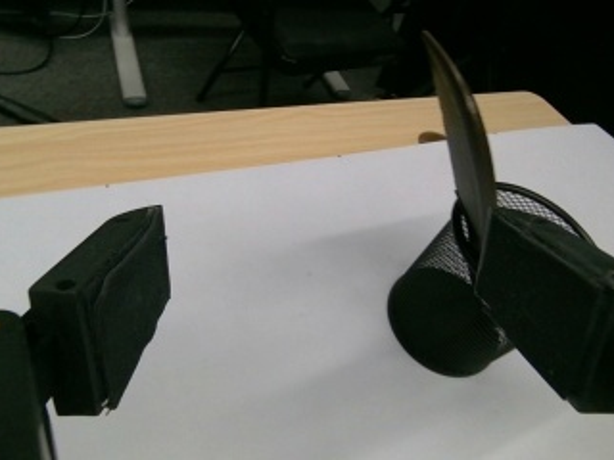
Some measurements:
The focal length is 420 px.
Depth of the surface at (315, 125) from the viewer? 0.439 meters.
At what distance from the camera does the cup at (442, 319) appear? I'd estimate 0.245 meters.
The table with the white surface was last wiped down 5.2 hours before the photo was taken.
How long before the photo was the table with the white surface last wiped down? It was last wiped down 5.2 hours before the photo.
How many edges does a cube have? Twelve
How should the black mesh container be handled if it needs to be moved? Grip it gently around its sides and keep it steady so that it doesn't tip over or get dented.
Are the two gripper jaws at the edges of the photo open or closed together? The jaws are open, with a wide gap between them.
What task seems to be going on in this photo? Putting a thin item into or taking it out of a mesh holder
